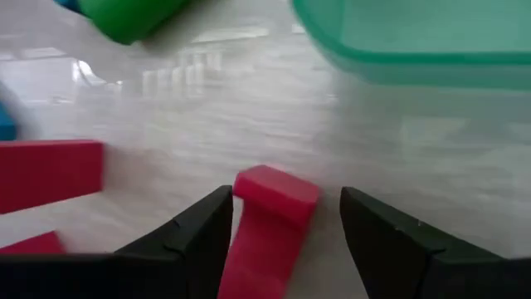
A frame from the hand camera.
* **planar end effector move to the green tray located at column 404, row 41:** Right: 4.6 centimetres, then up: 5.9 centimetres.
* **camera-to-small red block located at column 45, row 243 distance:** 17.4 centimetres.
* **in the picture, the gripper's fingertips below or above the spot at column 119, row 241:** Above.
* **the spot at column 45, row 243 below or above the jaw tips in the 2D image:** Below.
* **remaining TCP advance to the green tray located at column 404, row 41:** 2.2 centimetres.
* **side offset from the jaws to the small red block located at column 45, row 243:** Left: 15.5 centimetres.
